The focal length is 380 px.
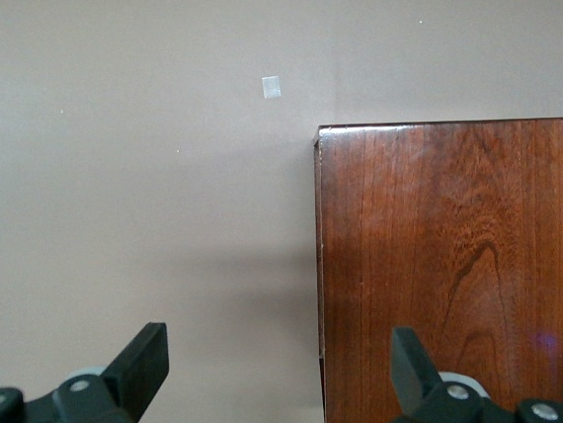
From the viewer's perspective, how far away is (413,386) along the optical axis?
4.68 inches

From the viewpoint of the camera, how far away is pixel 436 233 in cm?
35.6

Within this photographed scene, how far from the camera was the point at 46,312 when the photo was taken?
60.8cm

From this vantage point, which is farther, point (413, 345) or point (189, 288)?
point (189, 288)

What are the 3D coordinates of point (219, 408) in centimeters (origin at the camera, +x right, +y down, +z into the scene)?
(-9.9, 31.7, 61.6)

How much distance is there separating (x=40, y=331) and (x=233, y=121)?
0.455 m

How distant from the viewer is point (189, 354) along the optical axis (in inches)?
23.85

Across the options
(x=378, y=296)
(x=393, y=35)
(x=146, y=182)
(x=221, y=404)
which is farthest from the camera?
(x=221, y=404)

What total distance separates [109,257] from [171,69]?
298 mm

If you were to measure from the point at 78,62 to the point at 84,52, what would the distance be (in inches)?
0.66

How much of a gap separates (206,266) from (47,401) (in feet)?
1.572

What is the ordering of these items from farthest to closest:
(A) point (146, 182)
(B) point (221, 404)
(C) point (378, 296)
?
(B) point (221, 404) → (A) point (146, 182) → (C) point (378, 296)

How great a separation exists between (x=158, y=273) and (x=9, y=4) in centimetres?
44.3

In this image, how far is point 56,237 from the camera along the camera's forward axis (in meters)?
0.592

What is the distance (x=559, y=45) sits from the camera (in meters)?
0.522

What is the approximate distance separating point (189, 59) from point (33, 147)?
0.891 feet

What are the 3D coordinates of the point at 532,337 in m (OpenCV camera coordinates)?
(0.244, 0.122, 0.365)

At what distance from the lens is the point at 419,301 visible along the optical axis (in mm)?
365

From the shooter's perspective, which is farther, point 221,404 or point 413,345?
point 221,404

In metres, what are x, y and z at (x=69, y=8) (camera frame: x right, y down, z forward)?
(-0.304, -0.291, 0.546)

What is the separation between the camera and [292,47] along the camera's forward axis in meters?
0.539

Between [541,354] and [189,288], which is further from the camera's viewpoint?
[189,288]

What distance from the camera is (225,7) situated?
1.758 feet
